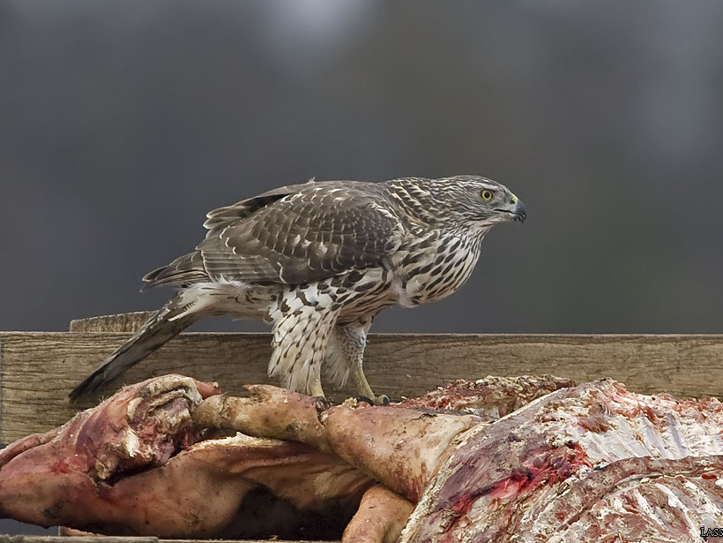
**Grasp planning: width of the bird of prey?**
Roughly 0.24 m.

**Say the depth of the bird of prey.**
Roughly 1.55 m.

